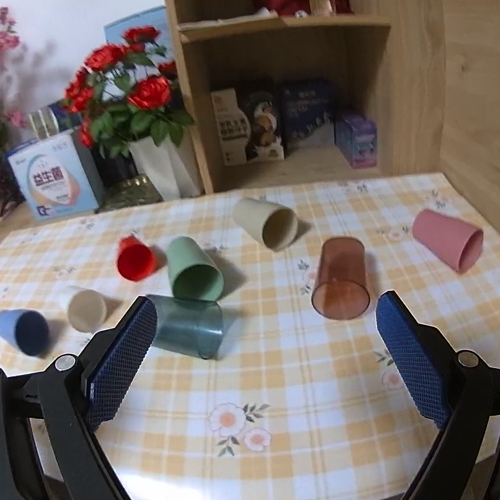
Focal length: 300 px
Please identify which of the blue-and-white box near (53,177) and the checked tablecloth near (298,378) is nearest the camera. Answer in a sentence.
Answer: Pretty sure it's the checked tablecloth.
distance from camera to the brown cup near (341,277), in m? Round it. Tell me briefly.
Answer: Roughly 0.32 metres.
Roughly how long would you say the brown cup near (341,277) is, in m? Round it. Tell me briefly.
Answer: 0.11 metres.
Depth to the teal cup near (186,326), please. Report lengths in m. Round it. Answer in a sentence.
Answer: It's roughly 0.30 metres from the lens.
